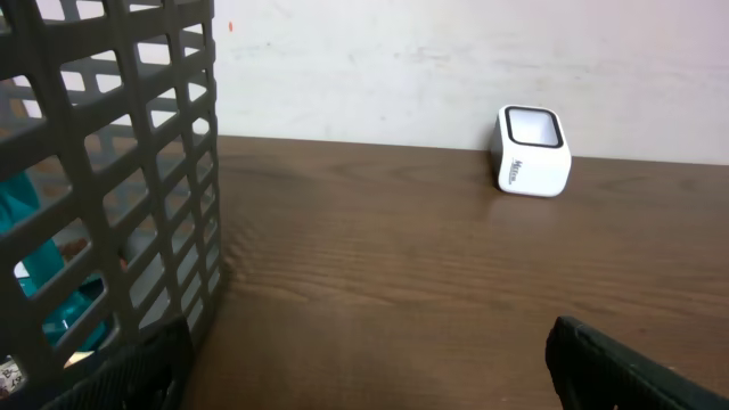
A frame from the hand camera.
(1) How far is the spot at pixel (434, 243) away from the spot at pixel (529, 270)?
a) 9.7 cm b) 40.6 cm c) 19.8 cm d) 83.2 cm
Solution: a
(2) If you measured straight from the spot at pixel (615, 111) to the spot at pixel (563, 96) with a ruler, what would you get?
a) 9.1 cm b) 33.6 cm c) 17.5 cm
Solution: a
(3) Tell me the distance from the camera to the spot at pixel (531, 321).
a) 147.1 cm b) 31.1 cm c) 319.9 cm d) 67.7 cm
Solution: b
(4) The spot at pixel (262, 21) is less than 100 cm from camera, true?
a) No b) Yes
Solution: b
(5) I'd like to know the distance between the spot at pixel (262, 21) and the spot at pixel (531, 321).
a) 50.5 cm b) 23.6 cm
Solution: a
